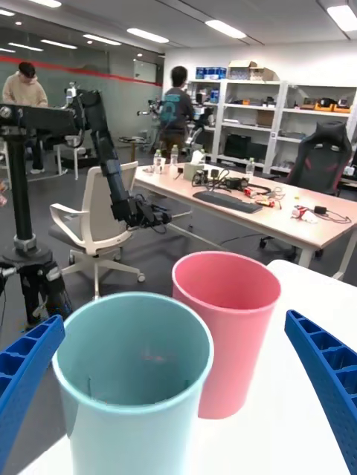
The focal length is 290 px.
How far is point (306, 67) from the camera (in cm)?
609.1
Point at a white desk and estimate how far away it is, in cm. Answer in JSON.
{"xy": [297, 438], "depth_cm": 44.1}
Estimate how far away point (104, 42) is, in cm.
672.6
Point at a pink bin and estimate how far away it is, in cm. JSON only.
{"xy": [227, 326], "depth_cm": 37.1}
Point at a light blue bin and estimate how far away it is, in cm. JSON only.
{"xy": [134, 387], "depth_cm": 40.2}
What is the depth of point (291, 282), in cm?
87.0
